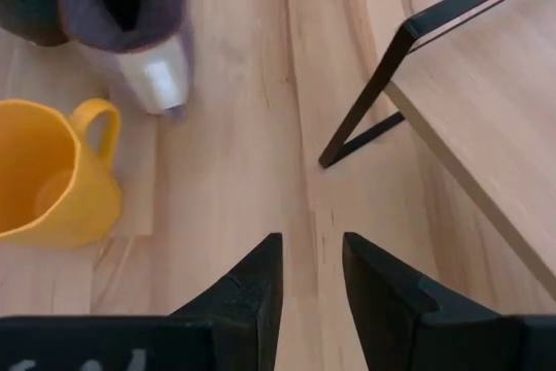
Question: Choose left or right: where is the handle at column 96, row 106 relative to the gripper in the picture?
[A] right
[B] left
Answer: B

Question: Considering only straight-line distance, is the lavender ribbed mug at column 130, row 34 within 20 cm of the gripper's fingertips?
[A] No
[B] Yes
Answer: A

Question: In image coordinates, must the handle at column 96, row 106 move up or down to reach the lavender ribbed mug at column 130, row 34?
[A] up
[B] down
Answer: A

